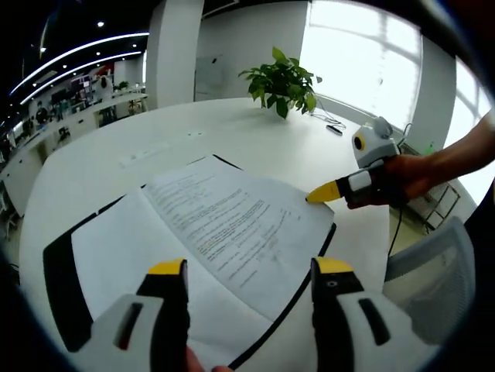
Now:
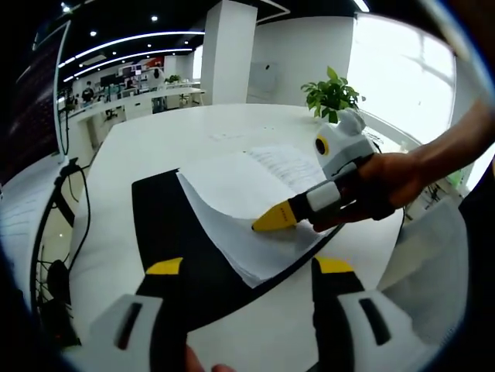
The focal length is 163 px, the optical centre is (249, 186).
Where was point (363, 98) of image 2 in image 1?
[319, 79]
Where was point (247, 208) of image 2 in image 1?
hidden
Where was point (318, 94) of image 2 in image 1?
[260, 79]
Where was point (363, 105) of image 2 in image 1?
[318, 88]
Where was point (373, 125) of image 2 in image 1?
[331, 108]
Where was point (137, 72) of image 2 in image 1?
[85, 84]
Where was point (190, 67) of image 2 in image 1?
[140, 70]
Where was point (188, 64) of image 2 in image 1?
[138, 68]
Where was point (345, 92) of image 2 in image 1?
[295, 74]
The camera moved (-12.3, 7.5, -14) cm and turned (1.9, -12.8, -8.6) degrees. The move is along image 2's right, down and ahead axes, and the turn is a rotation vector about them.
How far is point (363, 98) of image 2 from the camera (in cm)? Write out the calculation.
Same point in image 1: (319, 79)
Lens distortion: too large to triangulate
Depth ≈ 71.8 cm
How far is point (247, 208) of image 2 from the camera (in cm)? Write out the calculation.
Same point in image 1: hidden, so can't triangulate
Depth ≈ 28.0 cm
